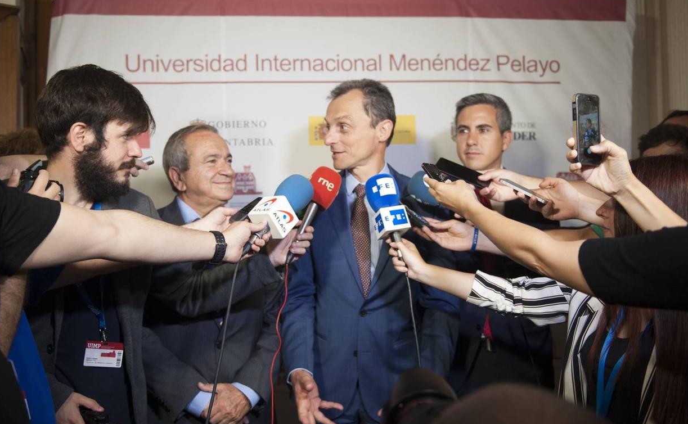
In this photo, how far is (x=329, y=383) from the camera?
271 centimetres

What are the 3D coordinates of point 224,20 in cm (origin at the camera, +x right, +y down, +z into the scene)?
(-80, -127, 414)

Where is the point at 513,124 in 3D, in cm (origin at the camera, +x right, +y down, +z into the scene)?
(116, -60, 427)

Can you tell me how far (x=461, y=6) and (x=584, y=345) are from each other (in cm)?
292

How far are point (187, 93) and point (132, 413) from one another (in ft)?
7.35

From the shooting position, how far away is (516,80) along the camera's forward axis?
4.31 meters

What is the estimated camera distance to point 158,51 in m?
4.08

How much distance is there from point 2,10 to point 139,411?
3067 mm

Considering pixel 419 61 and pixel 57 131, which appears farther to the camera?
pixel 419 61

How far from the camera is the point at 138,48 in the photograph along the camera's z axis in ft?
13.3

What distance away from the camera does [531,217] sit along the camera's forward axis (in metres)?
3.48

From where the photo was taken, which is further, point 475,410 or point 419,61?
point 419,61

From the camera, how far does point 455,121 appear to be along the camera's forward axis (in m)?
3.91

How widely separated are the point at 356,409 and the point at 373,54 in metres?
2.47

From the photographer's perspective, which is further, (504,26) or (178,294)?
(504,26)

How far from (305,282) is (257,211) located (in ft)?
2.29

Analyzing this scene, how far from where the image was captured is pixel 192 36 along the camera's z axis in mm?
4108

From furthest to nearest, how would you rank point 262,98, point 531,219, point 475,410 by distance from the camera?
point 262,98
point 531,219
point 475,410

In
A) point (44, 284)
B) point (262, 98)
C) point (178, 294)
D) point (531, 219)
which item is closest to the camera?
point (44, 284)

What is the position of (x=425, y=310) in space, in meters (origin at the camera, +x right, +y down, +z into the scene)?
(0.37, 0.45, 2.86)

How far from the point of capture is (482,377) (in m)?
3.00

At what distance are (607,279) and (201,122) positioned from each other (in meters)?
3.01

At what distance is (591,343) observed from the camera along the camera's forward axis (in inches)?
80.2
